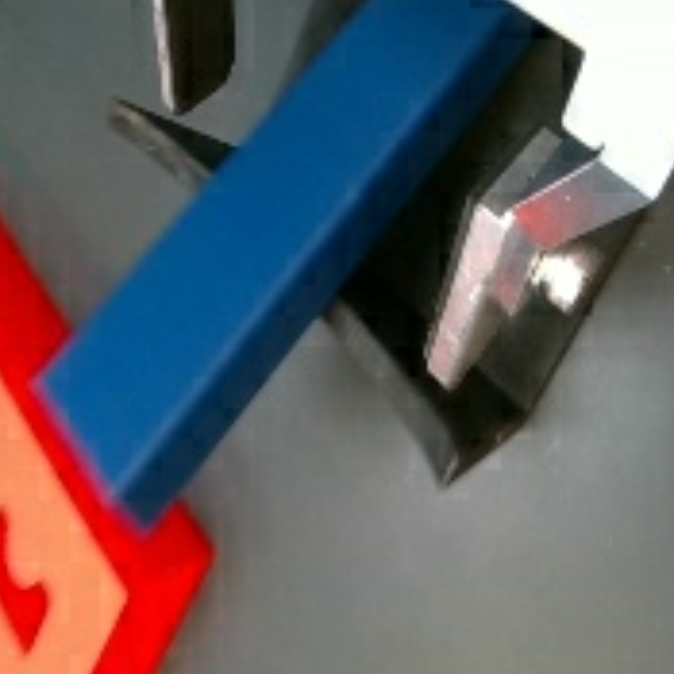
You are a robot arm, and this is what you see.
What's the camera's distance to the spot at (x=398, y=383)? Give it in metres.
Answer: ~0.141 metres.
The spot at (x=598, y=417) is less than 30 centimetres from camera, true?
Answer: Yes.
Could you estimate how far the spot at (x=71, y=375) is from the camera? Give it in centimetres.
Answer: ~12.8 centimetres.
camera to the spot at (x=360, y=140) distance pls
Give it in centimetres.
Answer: ~14.5 centimetres.
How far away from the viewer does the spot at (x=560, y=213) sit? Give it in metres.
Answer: ~0.105 metres.
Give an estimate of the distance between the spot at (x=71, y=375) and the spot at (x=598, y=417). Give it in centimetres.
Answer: ~14.4 centimetres.
